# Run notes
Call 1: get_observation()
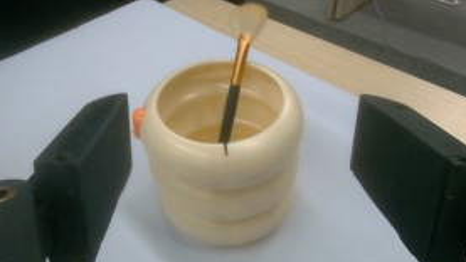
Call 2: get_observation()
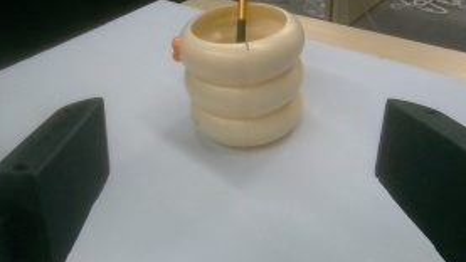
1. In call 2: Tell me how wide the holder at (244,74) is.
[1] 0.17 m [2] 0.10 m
[2]
